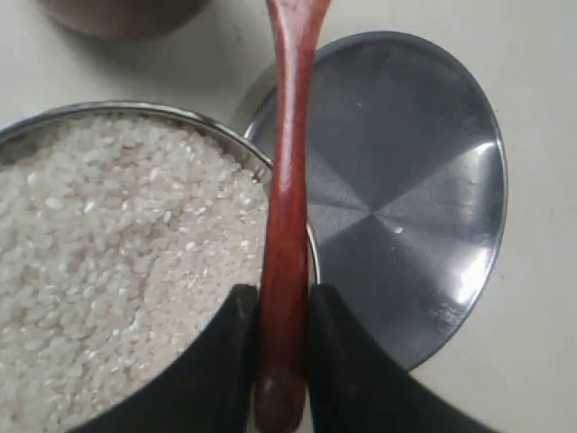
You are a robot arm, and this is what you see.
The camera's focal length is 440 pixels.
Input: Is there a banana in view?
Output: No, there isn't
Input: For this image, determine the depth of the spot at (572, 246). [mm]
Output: Approximately 387 millimetres.
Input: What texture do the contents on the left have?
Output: They look grainy, made of many small pale grains.
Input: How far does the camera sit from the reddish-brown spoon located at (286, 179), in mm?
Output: Approximately 108 millimetres.
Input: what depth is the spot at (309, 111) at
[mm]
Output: Approximately 229 millimetres.
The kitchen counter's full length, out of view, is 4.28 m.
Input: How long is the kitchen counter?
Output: 4.28 m
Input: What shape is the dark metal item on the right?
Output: Round, like a disc
